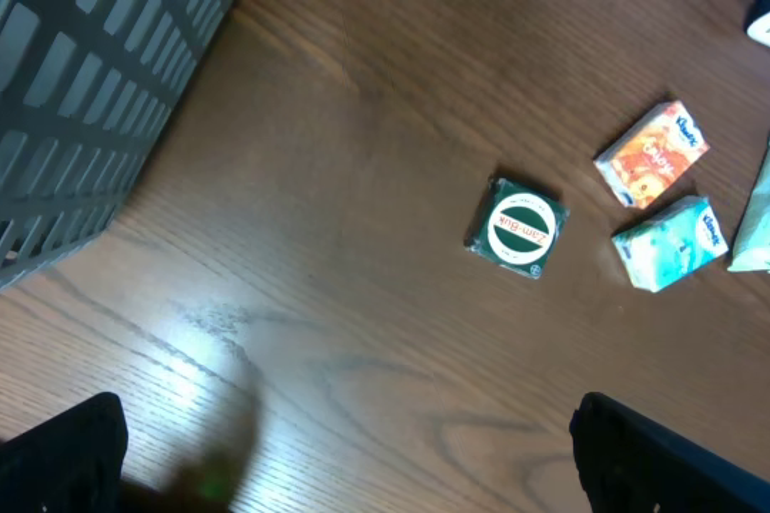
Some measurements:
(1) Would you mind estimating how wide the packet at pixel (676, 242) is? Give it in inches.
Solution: 2.1 in
